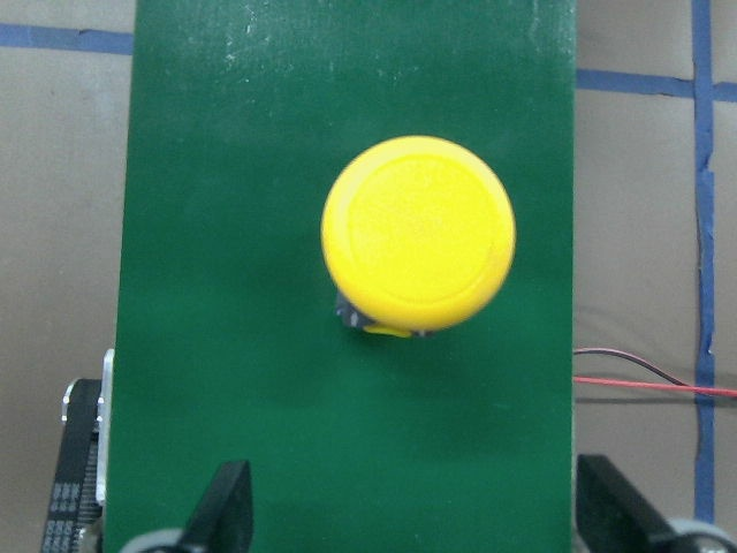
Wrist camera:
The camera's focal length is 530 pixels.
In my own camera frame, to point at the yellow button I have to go up.
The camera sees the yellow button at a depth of 0.120 m.
